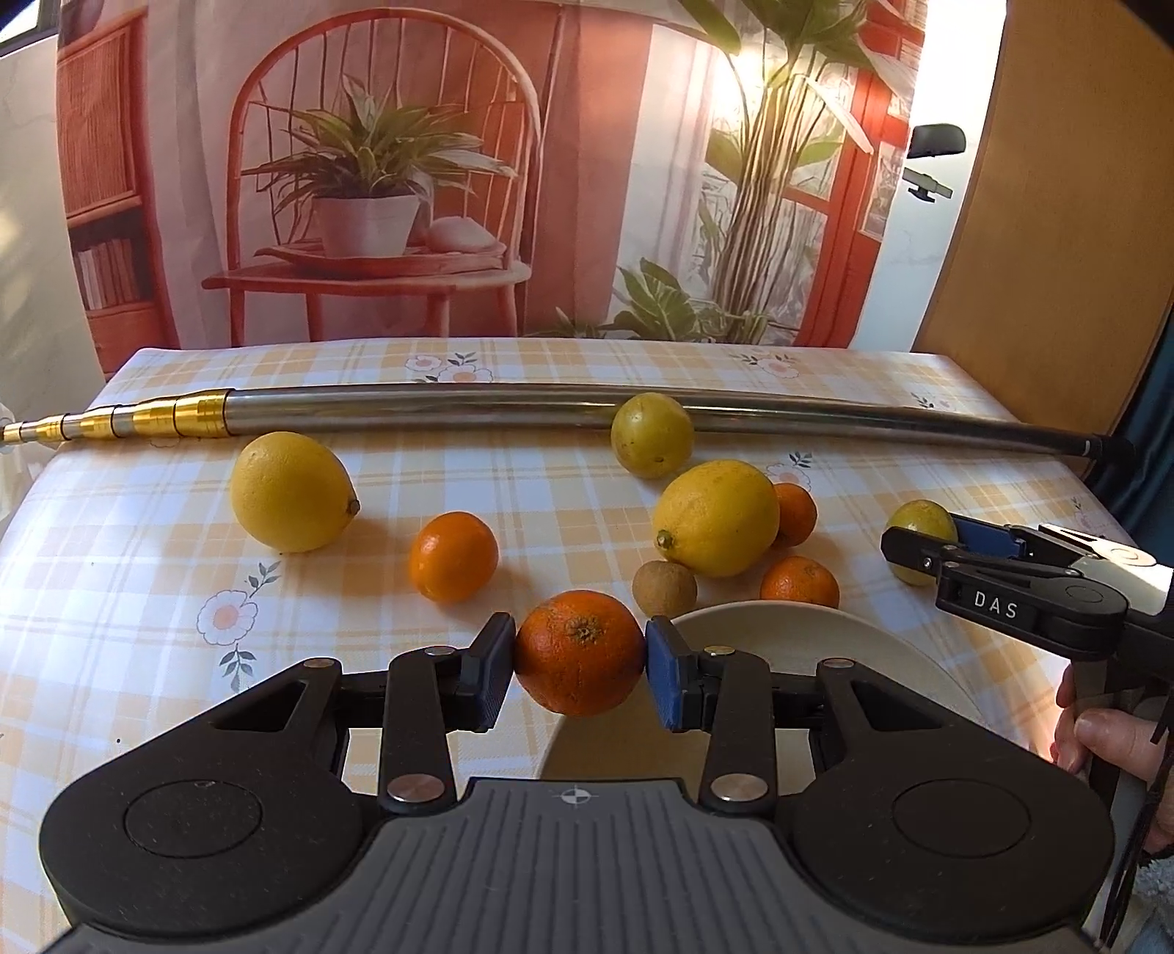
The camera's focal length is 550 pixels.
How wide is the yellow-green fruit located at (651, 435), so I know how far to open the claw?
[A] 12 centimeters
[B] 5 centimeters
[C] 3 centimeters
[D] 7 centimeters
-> [B] 5 centimeters
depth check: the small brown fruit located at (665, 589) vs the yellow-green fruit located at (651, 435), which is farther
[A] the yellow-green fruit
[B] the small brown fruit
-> [A] the yellow-green fruit
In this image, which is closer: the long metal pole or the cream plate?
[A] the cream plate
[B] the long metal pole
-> [A] the cream plate
